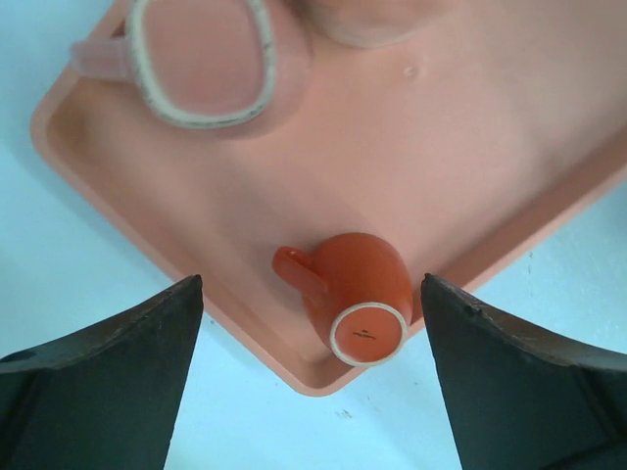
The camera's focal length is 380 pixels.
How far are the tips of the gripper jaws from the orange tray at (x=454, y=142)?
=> 4.8 in.
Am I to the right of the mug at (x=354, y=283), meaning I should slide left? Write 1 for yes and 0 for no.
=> 0
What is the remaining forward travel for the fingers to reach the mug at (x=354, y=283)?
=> 0.8 in.
